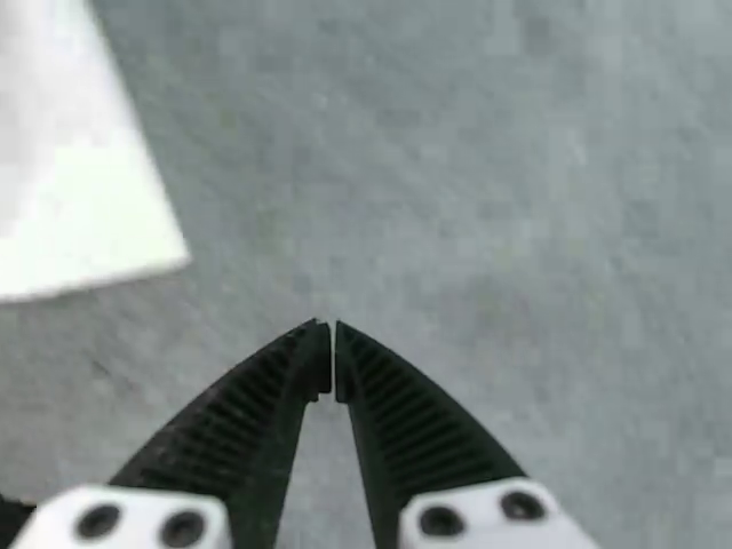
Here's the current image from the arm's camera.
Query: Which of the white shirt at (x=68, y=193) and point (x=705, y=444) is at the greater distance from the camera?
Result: Point (x=705, y=444)
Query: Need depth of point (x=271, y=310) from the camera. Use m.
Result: ~0.176 meters
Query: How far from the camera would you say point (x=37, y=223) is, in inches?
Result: ~6.5 inches
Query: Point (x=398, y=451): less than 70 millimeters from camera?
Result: No
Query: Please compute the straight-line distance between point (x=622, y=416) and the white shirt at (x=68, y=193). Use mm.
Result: ~205 millimeters
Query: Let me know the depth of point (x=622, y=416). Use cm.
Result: ~19.3 centimeters
